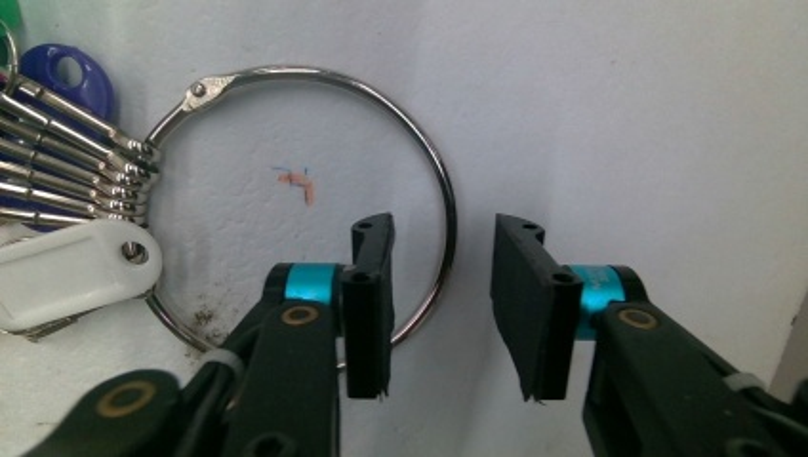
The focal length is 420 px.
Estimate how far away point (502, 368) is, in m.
0.125
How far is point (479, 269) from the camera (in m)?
0.116
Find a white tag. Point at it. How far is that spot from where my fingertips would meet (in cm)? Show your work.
Where the fingertips would meet: at (439, 255), depth ≈ 11.4 cm
White tag: at (69, 273), depth ≈ 10.4 cm
Forward = object depth − fingertip depth = 10.4 − 11.4 = -1.0 cm
Right of the fingertips ≈ -9.4 cm
Down from the fingertips ≈ 0.4 cm
Distance = √(forward² + right² + down²) = √((-1.0)² + (-9.4)² + 0.4²) = 9.5 cm
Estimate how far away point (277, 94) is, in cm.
10.4
